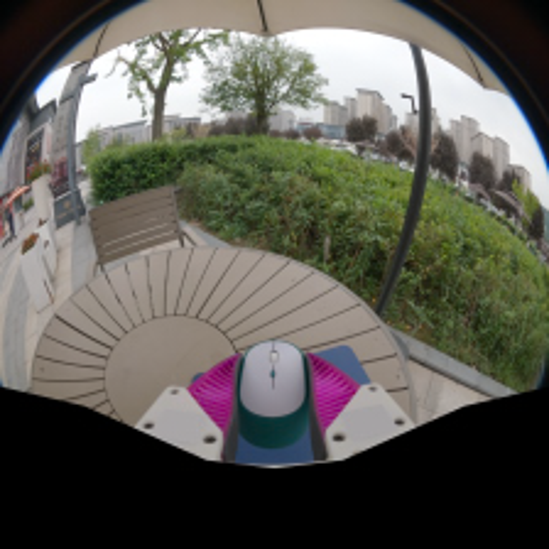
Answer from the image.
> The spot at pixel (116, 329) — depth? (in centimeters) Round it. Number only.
32
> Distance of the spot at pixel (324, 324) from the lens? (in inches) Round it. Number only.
15
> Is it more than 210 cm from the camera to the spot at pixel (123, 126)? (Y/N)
Y
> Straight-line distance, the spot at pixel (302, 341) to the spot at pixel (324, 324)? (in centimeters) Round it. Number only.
6
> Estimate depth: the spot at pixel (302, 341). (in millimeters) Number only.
347
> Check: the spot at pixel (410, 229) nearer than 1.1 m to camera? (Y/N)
Y
